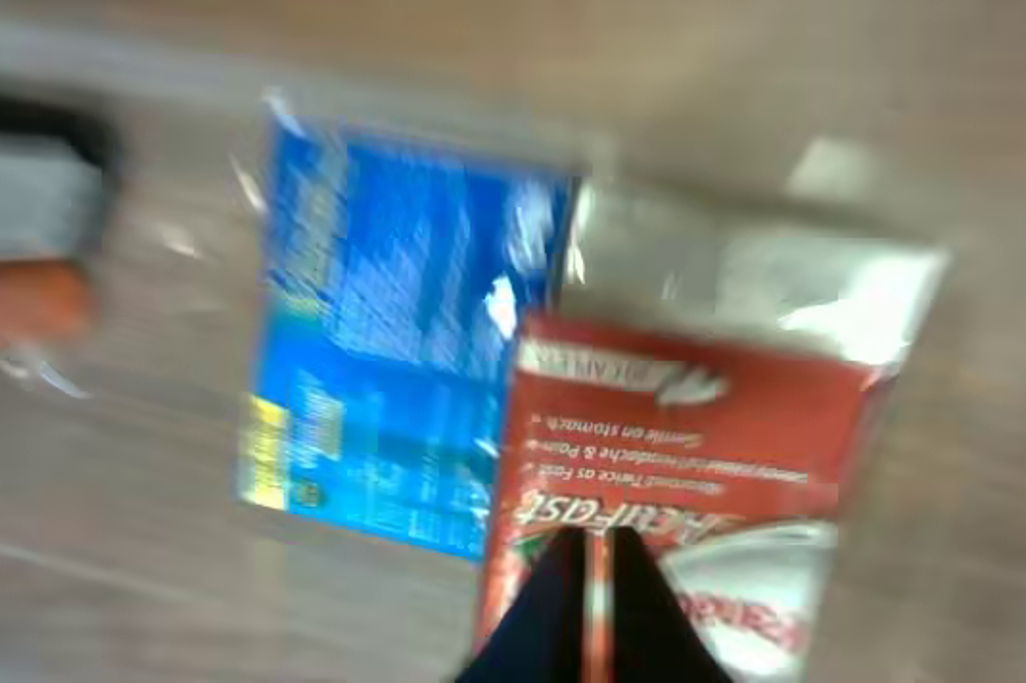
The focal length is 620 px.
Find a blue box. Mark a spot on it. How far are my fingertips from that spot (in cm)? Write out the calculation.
Where the fingertips would meet: pixel (585, 563), depth ≈ 9.5 cm
Blue box: pixel (415, 240), depth ≈ 15.7 cm
Forward = object depth - fingertip depth = 15.7 - 9.5 = 6.2 cm
Right of the fingertips ≈ -4.3 cm
Down from the fingertips ≈ -5.9 cm
Distance = √(forward² + right² + down²) = √(6.2² + (-4.3)² + (-5.9)²) = 9.6 cm
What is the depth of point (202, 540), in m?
0.234
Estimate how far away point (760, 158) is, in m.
0.175
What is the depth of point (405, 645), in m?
0.231
